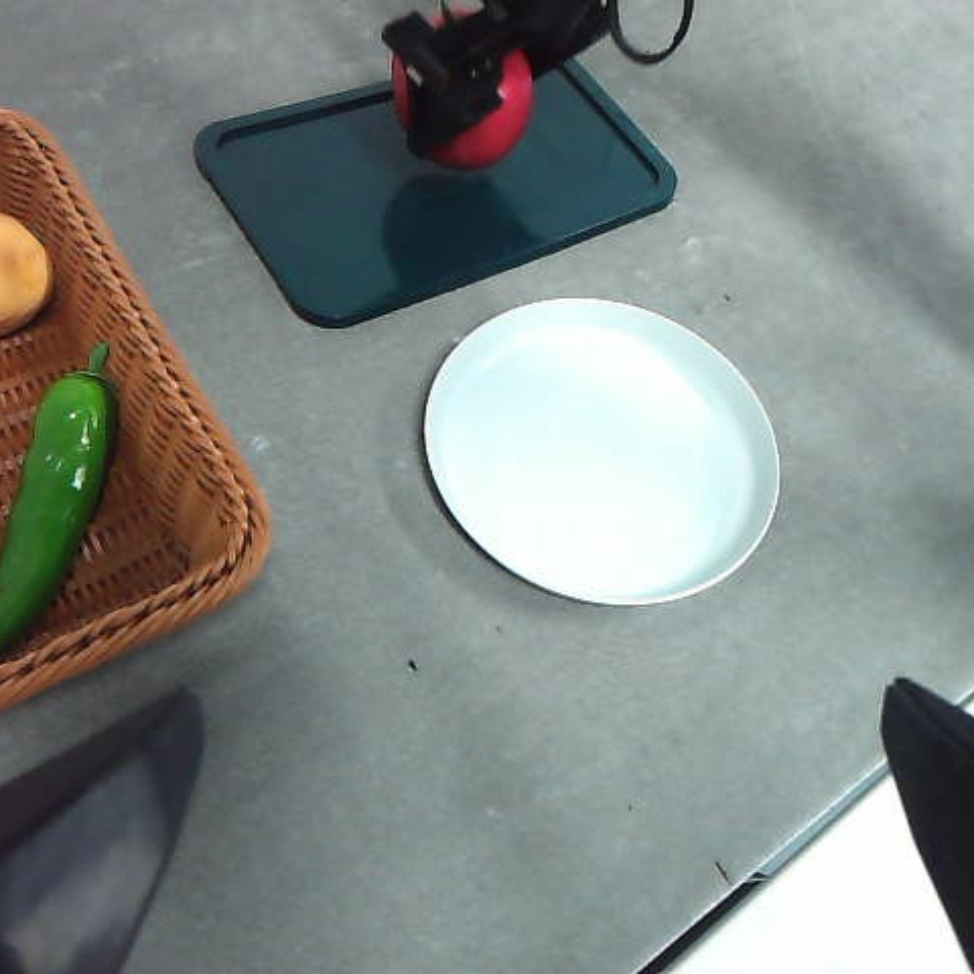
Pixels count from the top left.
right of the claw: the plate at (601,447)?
Yes.
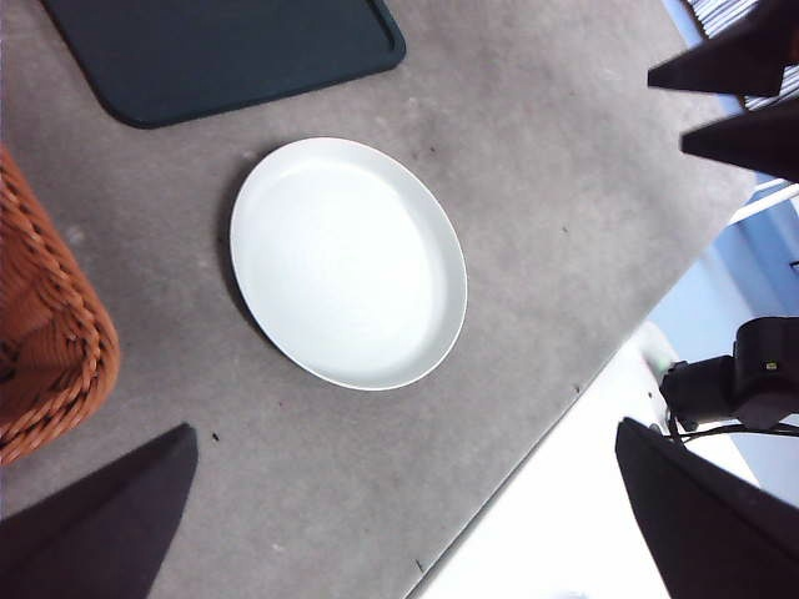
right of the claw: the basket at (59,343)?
No.
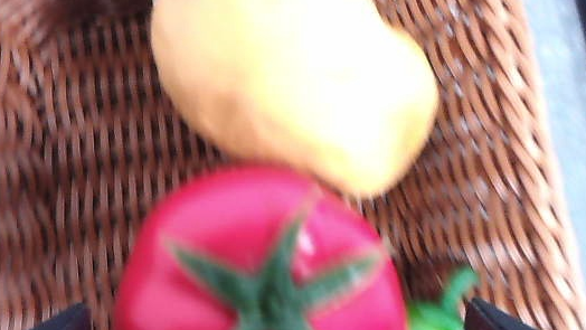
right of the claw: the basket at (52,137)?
No.
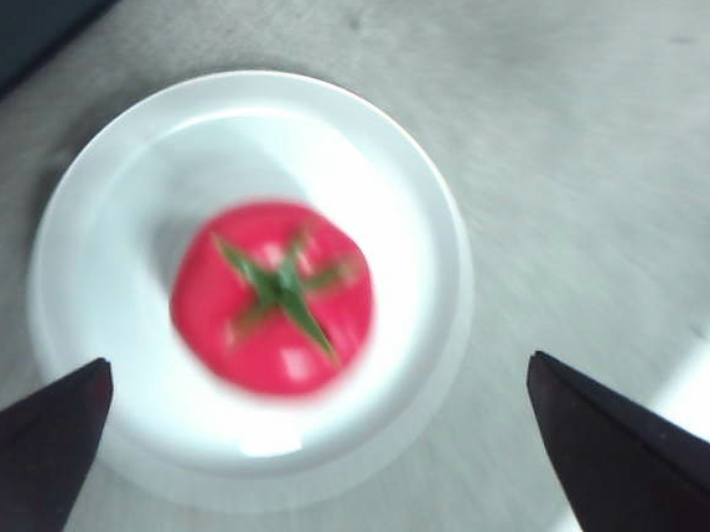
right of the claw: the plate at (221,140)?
No.
